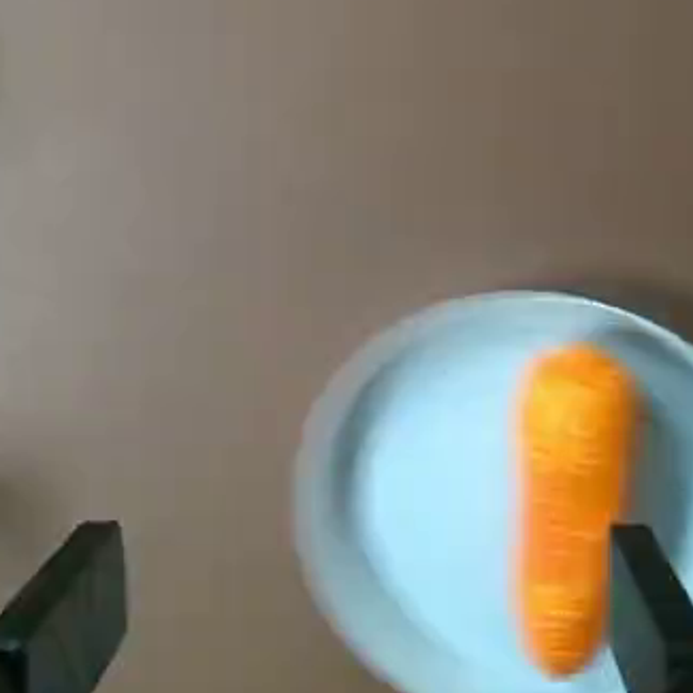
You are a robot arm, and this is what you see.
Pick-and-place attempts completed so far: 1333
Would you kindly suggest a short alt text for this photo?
Carrot-like orange item on a pale plate

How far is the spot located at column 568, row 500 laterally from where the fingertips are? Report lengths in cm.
right 6.2 centimeters

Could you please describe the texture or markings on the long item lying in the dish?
It has fine ridges or lines running across it.

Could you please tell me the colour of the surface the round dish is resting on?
Brown

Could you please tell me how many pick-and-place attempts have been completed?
1333 attempts

